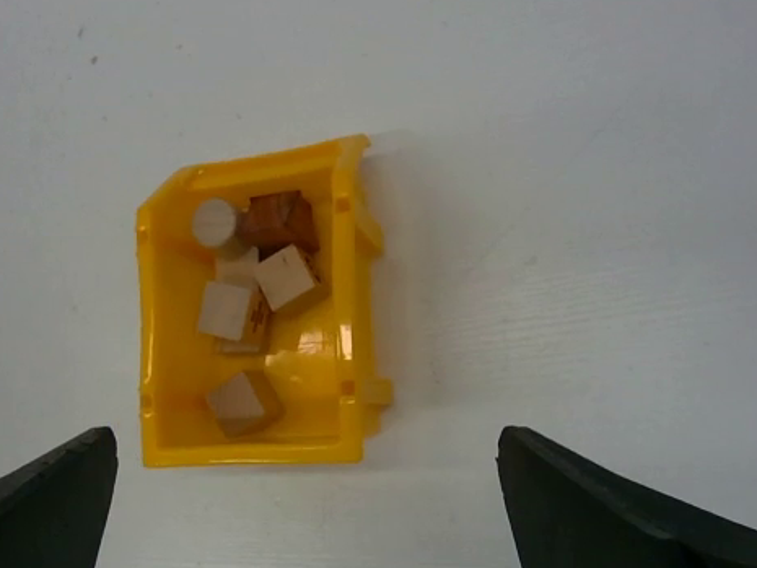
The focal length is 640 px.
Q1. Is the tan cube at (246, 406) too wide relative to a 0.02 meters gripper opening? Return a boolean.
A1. true

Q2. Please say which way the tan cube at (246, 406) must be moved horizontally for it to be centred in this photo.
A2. right

